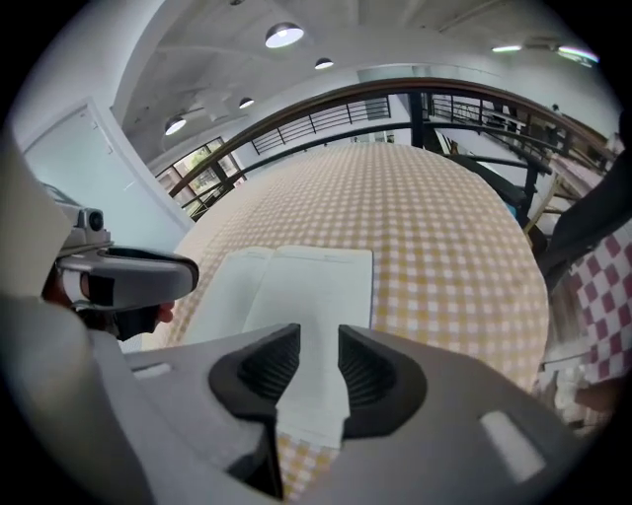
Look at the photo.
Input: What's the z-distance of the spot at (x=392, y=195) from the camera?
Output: 23.7cm
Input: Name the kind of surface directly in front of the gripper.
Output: a table with a checkered tablecloth
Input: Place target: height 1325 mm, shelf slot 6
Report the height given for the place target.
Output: 1325 mm
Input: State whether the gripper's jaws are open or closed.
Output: The gripper is open, with a gap between its two black fingers.
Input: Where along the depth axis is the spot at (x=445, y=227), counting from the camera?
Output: 16.4cm
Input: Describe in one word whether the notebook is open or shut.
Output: open
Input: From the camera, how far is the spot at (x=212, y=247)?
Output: 35.6cm
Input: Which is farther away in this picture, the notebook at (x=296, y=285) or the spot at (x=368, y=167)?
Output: The spot at (x=368, y=167)
